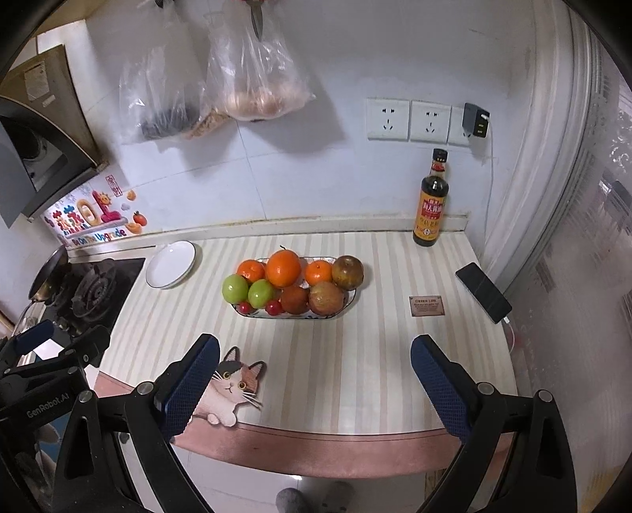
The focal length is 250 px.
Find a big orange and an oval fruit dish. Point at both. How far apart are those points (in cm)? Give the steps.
Big orange: pixel (283, 268), depth ≈ 48.6 cm
Oval fruit dish: pixel (351, 298), depth ≈ 47.3 cm
Offset in the image plane ≈ 14.6 cm
Depth offset = 48.6 − 47.3 = 1.3 cm
Total distance = √(offset in the image plane² + depth offset²) = √(14.6² + 1.3²) = 14.7 cm
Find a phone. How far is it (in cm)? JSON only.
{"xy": [482, 292], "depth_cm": 45.2}
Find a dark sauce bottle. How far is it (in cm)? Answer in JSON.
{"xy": [431, 201], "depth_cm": 47.0}
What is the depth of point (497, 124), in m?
0.35
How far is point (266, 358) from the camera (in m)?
0.44
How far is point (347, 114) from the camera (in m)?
0.41
